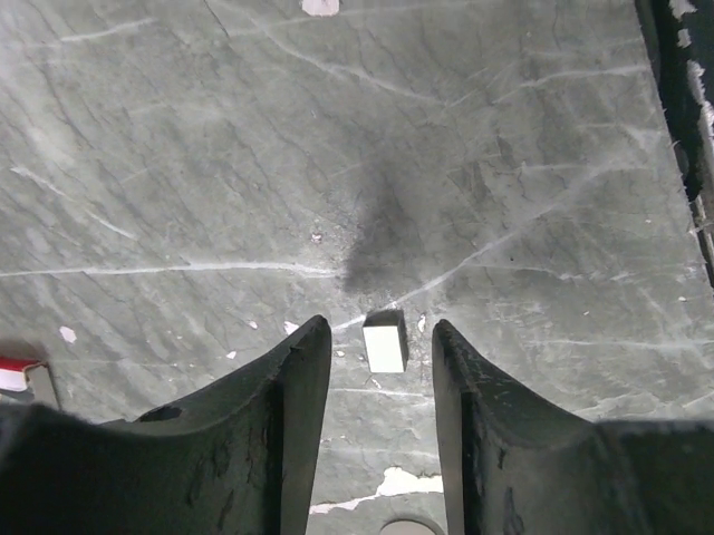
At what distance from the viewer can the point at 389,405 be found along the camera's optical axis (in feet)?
0.60

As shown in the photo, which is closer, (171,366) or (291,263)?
(291,263)

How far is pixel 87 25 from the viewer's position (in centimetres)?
14.8

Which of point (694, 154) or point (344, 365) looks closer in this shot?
point (694, 154)

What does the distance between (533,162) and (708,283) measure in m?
0.07

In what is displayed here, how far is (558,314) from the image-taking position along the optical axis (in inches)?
6.00

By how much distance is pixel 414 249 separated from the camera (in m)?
0.15

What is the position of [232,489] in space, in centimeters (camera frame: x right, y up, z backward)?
(-1.6, -2.9, -6.3)

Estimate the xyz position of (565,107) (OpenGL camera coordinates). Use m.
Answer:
(0.057, 0.044, -0.127)

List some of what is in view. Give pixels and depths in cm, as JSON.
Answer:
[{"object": "small pale block", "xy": [385, 341], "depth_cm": 16.5}]

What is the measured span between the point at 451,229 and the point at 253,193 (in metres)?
0.06

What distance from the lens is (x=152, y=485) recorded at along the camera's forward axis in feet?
0.16

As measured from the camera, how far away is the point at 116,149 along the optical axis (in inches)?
6.40

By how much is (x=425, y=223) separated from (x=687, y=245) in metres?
0.08

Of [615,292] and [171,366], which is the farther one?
[171,366]

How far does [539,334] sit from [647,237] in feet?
0.15

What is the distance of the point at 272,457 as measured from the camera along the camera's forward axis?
81mm

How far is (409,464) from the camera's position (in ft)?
0.63
